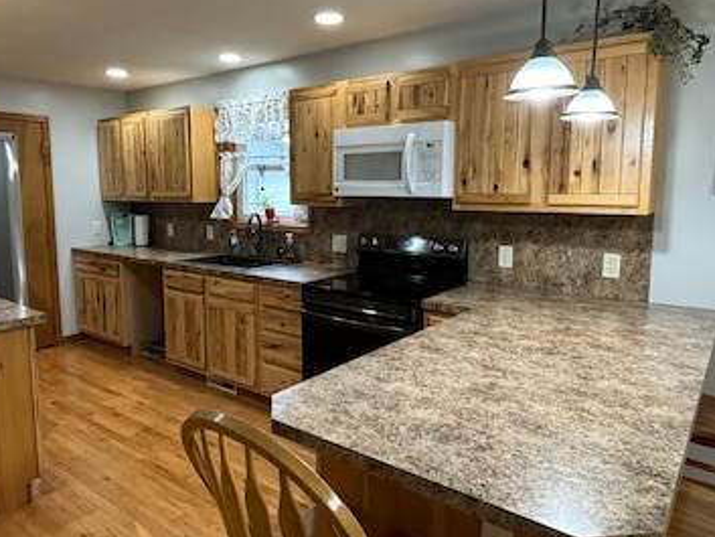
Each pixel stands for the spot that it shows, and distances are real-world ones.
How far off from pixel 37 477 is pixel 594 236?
2973 mm

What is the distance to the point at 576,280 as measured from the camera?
2901 millimetres

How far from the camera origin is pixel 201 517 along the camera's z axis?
7.96 ft

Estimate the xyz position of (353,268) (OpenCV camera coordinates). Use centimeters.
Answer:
(-4, -1, 376)

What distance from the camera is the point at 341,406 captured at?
1.36m

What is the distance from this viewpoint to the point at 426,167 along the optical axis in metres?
2.93

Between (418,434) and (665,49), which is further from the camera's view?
(665,49)

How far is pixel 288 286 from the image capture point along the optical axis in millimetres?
3349

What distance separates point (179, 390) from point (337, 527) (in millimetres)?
3342

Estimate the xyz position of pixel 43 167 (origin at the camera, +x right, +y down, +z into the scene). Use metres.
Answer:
(-2.83, -0.91, 4.70)

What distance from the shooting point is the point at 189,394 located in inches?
152

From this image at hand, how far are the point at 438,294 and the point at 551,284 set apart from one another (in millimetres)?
608

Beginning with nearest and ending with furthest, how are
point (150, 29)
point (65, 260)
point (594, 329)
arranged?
point (594, 329), point (150, 29), point (65, 260)

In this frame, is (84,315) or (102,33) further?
(84,315)

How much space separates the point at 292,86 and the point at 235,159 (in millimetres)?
785

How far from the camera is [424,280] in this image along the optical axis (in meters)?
3.33

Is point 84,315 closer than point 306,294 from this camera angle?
No

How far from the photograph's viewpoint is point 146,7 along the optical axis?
2764 mm

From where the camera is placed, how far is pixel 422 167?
295cm

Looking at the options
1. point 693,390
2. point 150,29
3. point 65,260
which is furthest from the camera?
point 65,260

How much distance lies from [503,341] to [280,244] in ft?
8.49

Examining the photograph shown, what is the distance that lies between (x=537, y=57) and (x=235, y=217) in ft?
10.5

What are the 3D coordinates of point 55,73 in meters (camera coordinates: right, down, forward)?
(-2.53, -1.63, 4.33)
